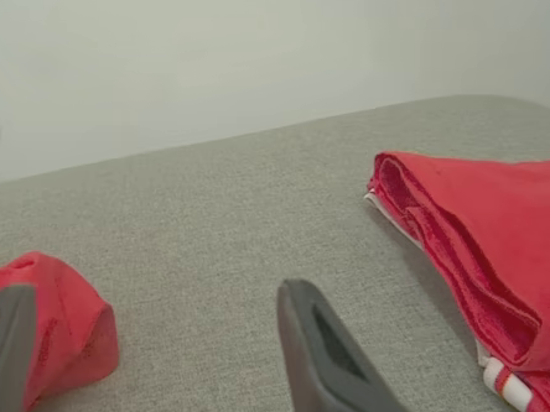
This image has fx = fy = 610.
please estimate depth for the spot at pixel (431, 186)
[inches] About 11.3 in.
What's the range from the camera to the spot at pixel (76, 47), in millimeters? I'd say 612 mm.
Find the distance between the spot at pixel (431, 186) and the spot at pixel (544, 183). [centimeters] approx 5.8 cm
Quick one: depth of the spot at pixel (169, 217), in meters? The spot at pixel (169, 217) sits about 0.364 m away.
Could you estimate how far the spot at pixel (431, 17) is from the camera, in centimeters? I'd estimate 68.8 cm.
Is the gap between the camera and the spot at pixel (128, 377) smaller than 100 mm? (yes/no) No.
